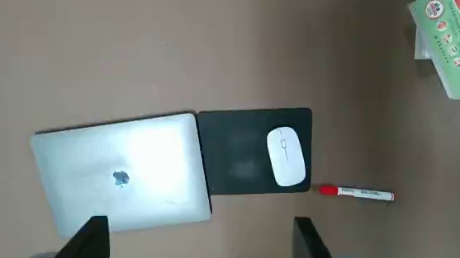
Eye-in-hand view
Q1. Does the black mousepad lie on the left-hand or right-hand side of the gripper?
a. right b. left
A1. a. right

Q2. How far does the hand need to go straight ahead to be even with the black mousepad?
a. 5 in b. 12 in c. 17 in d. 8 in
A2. c. 17 in

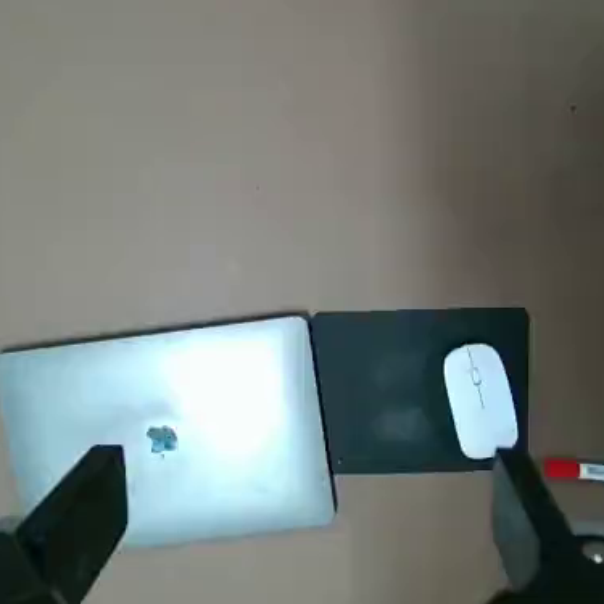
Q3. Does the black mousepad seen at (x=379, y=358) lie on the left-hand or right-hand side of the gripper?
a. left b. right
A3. b. right

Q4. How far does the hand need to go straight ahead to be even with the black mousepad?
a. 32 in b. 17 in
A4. b. 17 in

